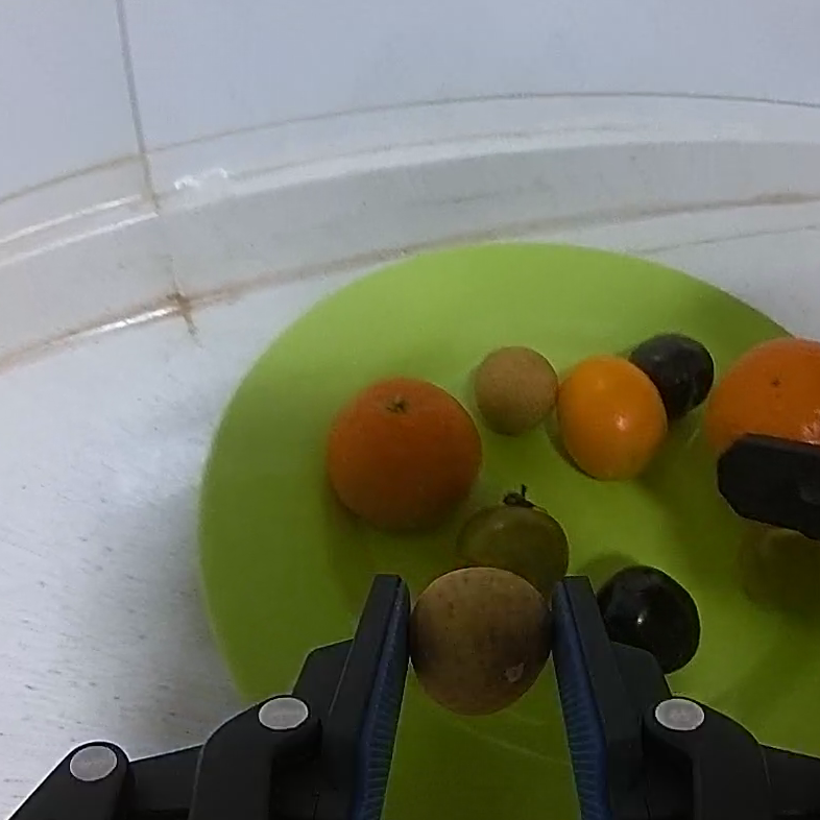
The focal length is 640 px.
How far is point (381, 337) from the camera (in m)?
0.209
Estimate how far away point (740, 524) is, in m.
0.186
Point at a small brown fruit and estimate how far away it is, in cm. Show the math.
Pixel: (513, 380)
Endpoints: (515, 346), (515, 434)
Span in the image = 434 − 346 = 88 px
True span ≈ 2.6 cm
Distance = focal length × true span ÷ span in the image = 640 × 2.6 ÷ 88 = 18.9 cm
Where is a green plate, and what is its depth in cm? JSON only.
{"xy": [478, 790], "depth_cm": 12.3}
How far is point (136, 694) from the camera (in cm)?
14.0
